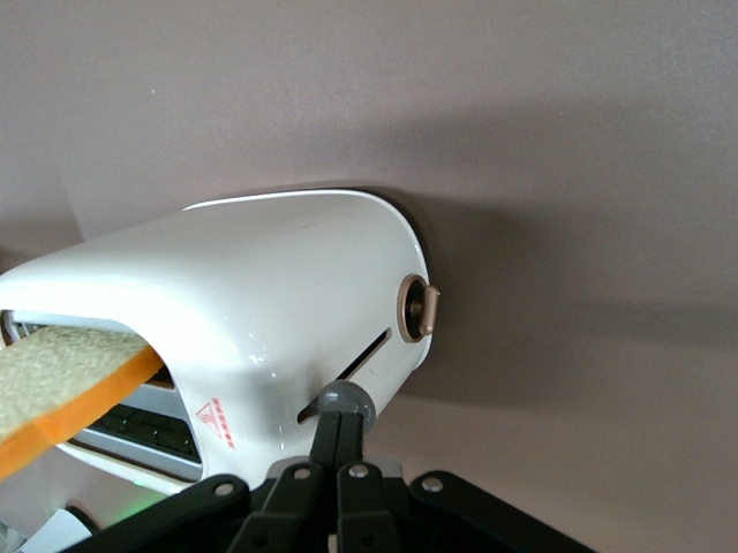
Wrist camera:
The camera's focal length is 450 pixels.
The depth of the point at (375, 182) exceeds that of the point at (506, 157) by 4.3 cm.
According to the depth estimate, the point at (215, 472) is 19.3 cm from the camera.
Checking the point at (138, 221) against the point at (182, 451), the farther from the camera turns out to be the point at (138, 221).
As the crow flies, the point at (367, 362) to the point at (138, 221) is 31.1 cm.
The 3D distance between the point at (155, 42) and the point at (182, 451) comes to 29.3 cm.
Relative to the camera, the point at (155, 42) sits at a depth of 33.0 cm.
